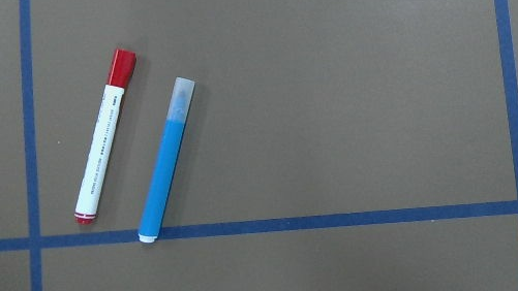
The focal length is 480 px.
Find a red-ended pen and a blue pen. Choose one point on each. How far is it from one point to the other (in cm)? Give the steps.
Red-ended pen: pixel (122, 65), depth: about 39.0 cm
Blue pen: pixel (182, 94), depth: about 38.3 cm
Difference in the image plane: about 5.6 cm
Depth difference = 39.0 - 38.3 = 0.7 cm
Distance = sqrt(difference in the image plane^2 + depth difference^2) = sqrt(5.6^2 + 0.7^2) = 5.6 cm
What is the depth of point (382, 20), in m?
0.382
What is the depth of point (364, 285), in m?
0.366
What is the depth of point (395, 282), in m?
0.364
